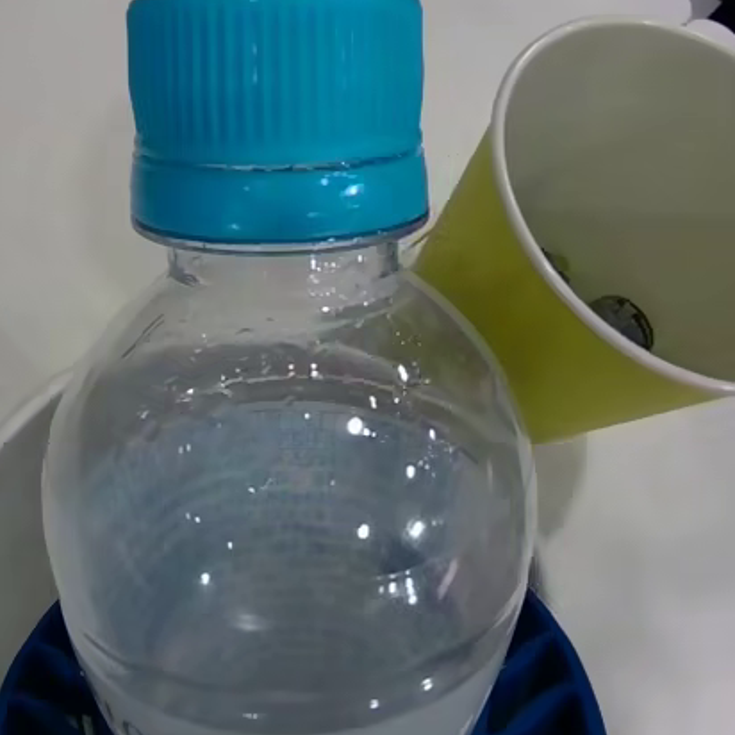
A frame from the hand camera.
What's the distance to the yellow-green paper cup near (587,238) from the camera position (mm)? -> 488
